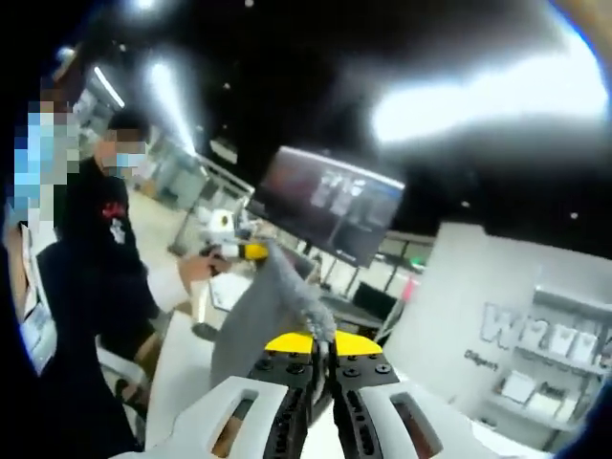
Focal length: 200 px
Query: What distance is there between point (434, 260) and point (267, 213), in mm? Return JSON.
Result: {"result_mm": 2722}
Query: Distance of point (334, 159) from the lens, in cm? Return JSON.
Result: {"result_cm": 79.3}
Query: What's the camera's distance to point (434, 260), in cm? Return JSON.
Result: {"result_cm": 268.8}
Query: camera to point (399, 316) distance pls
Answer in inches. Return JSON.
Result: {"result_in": 106.0}
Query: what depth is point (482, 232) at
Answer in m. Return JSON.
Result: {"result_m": 2.260}
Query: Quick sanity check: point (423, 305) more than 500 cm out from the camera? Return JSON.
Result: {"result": false}
